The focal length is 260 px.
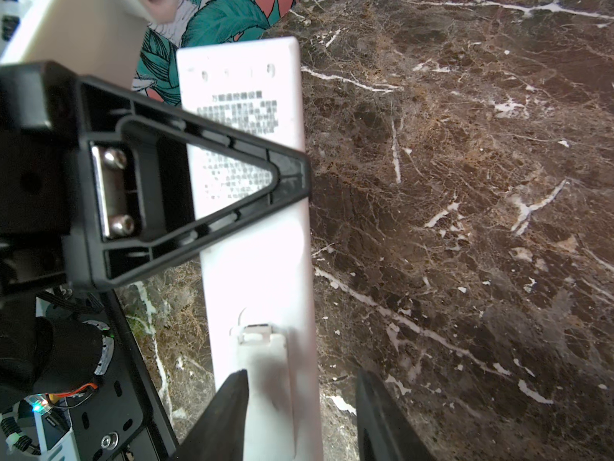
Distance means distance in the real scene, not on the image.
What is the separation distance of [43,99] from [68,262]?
0.047m

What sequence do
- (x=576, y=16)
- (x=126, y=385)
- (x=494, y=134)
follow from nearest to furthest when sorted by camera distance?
(x=126, y=385)
(x=494, y=134)
(x=576, y=16)

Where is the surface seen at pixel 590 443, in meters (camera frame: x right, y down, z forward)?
(0.190, 0.133, 0.174)

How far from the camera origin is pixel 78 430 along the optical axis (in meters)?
0.242

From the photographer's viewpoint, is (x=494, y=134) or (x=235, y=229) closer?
(x=235, y=229)

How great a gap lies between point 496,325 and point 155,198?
256 mm

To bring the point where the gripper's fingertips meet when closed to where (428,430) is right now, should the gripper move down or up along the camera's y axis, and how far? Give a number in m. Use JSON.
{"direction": "down", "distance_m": 0.089}

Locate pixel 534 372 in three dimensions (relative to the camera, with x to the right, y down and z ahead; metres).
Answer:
(0.171, 0.100, 0.196)

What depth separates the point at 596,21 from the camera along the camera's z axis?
31.4cm

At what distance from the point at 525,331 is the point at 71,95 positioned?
0.987 ft

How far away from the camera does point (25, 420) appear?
26.6 cm

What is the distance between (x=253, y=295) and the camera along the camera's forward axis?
0.107 metres

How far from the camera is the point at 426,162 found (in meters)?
0.289

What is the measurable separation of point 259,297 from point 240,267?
0.57 inches

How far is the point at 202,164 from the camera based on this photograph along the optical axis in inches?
4.06

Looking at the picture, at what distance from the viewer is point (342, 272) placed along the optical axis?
0.259 m

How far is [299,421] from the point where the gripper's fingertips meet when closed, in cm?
2.9

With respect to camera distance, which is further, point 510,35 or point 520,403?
point 510,35

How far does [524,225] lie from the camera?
0.240m

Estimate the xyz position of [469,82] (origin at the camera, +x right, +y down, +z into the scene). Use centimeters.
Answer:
(19.4, -16.5, 32.0)

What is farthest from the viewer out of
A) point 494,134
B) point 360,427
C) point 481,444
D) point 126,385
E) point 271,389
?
point 494,134

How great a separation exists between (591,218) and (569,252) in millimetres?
38

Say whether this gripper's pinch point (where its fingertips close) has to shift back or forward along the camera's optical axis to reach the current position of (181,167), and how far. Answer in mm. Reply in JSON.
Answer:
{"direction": "forward", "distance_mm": 19}

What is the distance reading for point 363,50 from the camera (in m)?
0.386

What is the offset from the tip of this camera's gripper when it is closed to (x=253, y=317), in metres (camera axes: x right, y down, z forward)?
(-0.018, -0.019, 0.014)

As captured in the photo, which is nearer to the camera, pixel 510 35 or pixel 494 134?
pixel 494 134

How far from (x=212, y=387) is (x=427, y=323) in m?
0.206
